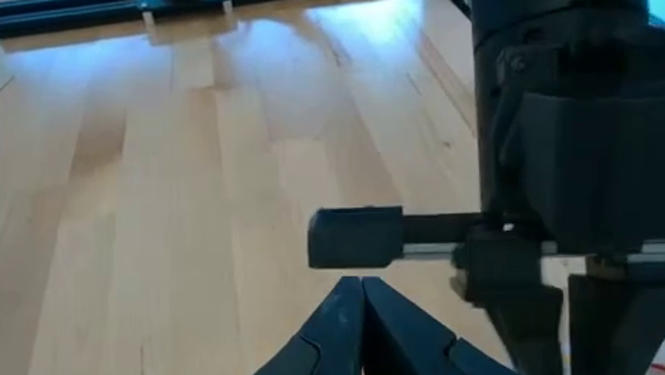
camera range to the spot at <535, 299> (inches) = 6
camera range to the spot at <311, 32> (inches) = 23
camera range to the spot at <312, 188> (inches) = 16
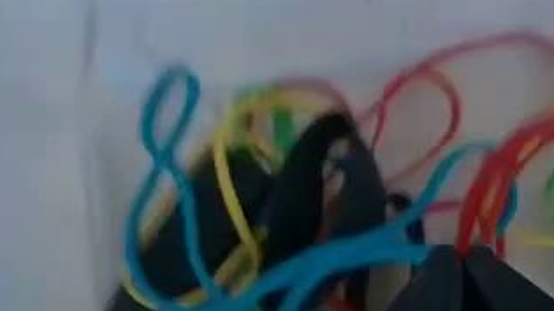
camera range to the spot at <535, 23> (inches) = 7
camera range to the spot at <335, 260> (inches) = 5
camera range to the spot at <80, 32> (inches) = 8
